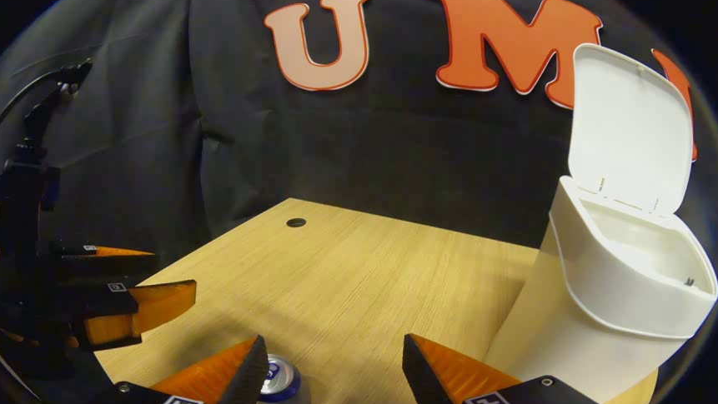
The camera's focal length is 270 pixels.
Input: dist the pop can @ (278, 379) to pixel (369, 297)? In m, please. Digits only.
Output: 0.267
Input: What's the range from the camera to the pop can @ (278, 379)? In m, please. Digits only.
Output: 0.189
Input: Depth reading at pixel (369, 297)? In m, please. Digits only.
Output: 0.440
Input: How far does the camera sit from pixel (158, 182)? In m, please. Digits only.
Output: 0.632
